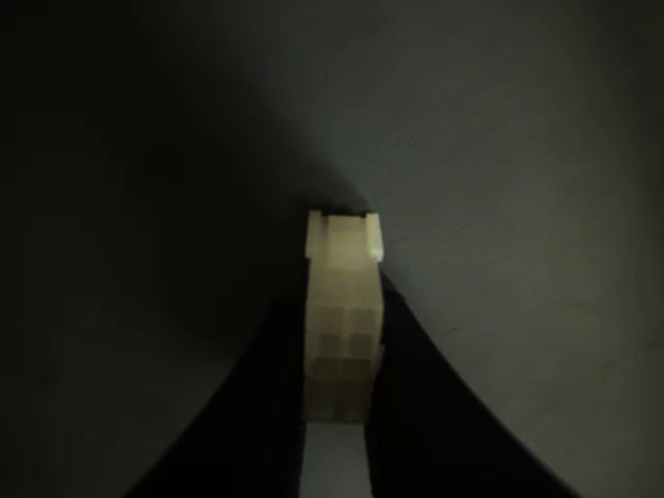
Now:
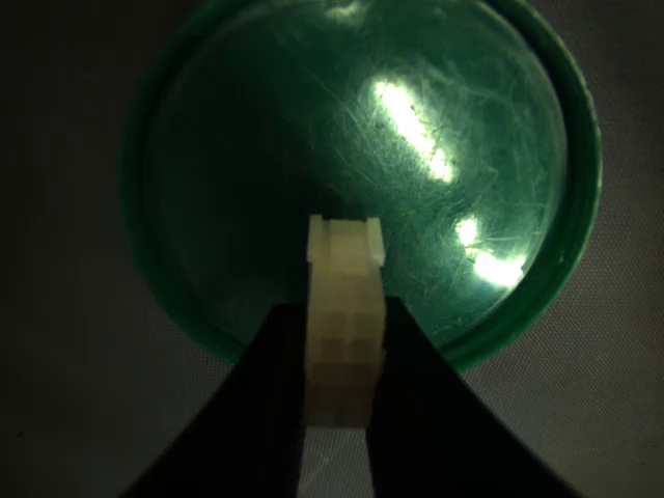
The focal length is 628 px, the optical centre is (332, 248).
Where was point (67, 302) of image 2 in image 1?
out of view
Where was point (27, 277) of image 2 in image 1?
out of view
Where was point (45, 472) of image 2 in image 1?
out of view
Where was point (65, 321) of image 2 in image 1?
out of view
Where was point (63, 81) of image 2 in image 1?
out of view
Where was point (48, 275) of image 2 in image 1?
out of view
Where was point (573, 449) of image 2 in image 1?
out of view
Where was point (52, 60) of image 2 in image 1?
out of view
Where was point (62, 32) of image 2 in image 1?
out of view
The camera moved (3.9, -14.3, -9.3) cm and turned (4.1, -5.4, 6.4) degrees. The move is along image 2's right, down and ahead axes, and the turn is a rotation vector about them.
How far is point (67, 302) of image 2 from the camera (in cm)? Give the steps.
Match in image 1: out of view, so can't triangulate
Depth by eye ≈ 14.4 cm
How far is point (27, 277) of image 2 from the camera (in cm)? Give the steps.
Match in image 1: out of view, so can't triangulate
Depth by eye ≈ 14.1 cm
